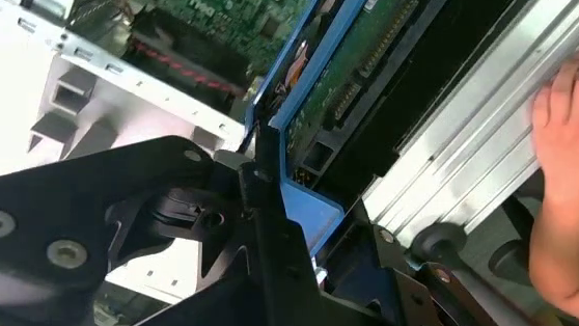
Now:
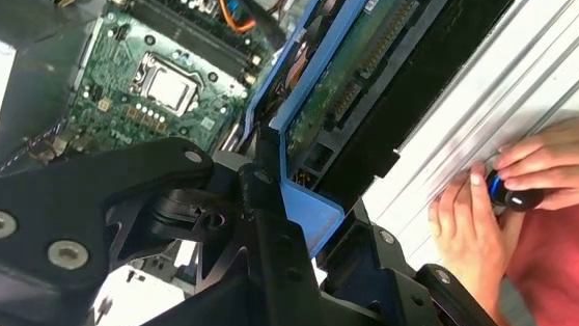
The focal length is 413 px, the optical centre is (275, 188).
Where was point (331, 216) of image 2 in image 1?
moved
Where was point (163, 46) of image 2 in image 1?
out of view
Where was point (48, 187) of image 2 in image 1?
on the gripper
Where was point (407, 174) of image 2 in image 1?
[516, 56]
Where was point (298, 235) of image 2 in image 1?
on the gripper
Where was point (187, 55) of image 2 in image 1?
out of view
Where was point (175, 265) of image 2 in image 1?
hidden
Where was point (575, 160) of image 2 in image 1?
out of view
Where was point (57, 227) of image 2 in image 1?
on the gripper
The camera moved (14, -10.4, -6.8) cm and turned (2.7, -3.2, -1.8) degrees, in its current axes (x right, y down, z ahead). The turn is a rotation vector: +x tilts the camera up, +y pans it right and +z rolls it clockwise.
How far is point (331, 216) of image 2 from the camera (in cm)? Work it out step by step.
Match in image 1: it moved, so can't triangulate
Depth by eye ≈ 12.7 cm
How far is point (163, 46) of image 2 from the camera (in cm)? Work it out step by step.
Match in image 1: out of view, so can't triangulate
Depth by eye ≈ 43.6 cm
